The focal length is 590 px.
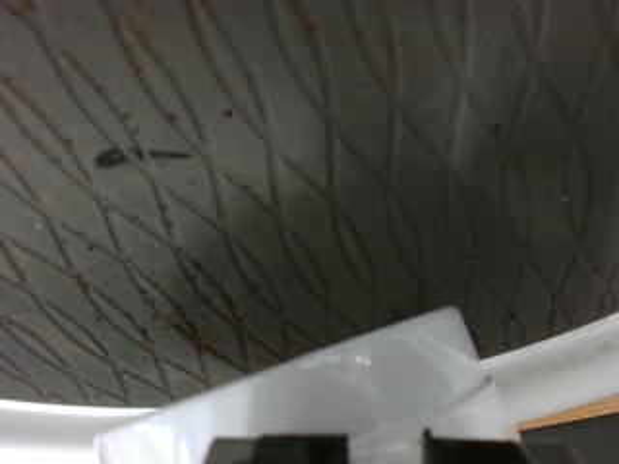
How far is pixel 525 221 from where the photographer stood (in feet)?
0.353

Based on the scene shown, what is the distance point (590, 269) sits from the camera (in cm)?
11.9

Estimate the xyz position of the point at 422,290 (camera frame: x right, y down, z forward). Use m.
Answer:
(0.021, 0.012, 0.120)

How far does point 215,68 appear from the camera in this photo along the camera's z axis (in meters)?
0.083

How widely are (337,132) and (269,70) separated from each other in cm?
1.5

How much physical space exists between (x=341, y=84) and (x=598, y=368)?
0.293ft

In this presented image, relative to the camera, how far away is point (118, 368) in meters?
0.133

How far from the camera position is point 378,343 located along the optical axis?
130mm

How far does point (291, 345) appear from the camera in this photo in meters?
0.131

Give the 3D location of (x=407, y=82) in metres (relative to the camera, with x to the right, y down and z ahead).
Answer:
(0.013, -0.022, 0.086)

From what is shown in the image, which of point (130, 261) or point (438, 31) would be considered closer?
point (438, 31)

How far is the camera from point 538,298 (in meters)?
0.124

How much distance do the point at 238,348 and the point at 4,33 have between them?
0.255 ft

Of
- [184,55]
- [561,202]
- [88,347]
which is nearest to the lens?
[184,55]

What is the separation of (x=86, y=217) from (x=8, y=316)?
3.3 centimetres

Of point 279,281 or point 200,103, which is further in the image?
point 279,281

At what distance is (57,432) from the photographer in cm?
14.0

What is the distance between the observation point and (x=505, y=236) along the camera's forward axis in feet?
0.362

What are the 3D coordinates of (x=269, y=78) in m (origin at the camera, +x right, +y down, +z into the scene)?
(-0.007, -0.022, 0.084)

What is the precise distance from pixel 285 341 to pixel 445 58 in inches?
2.80

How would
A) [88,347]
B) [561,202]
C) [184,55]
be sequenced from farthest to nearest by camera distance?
[88,347]
[561,202]
[184,55]

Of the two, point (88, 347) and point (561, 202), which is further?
point (88, 347)
